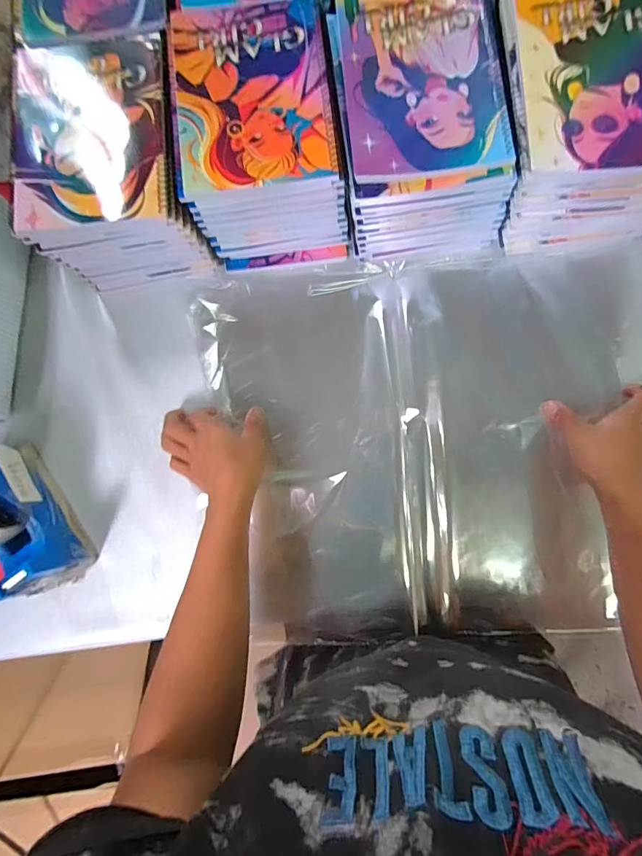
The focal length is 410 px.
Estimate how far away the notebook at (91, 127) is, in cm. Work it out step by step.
Edge pixels: (91, 41), (91, 239)
True span ≈ 19.7 cm
Span in the image = 239 - 41 = 198 px
Depth = focal length × true span / span in the image = 410 × 19.7 / 198 = 40.8 cm
